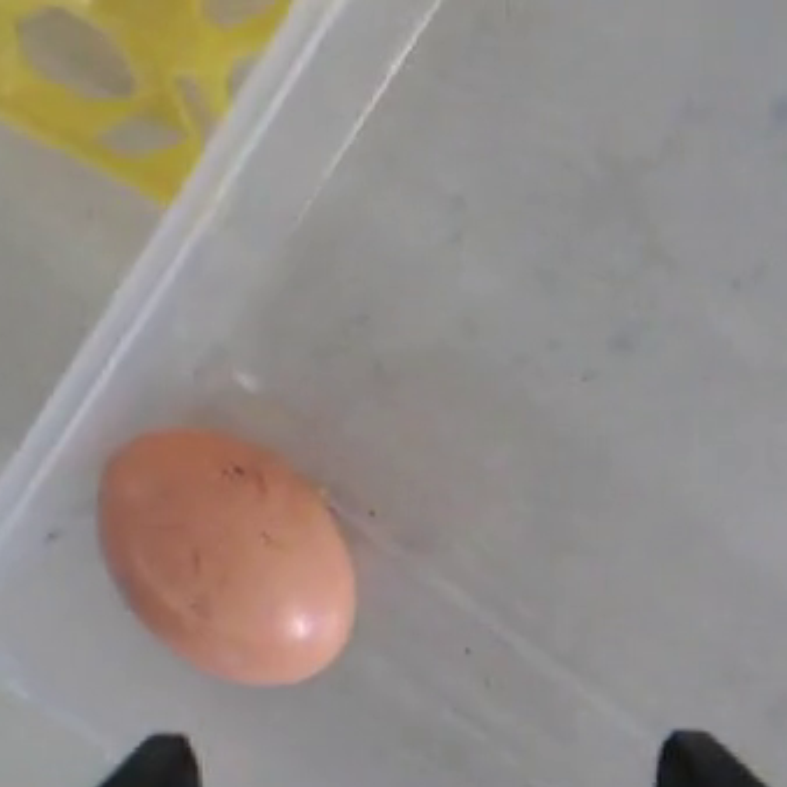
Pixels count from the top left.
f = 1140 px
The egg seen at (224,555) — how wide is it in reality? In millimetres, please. 58 mm.
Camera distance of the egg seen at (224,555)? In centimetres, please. 20.8 cm.
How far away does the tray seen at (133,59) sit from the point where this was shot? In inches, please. 9.4 in.
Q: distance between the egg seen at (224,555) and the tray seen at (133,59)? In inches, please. 4.3 in.
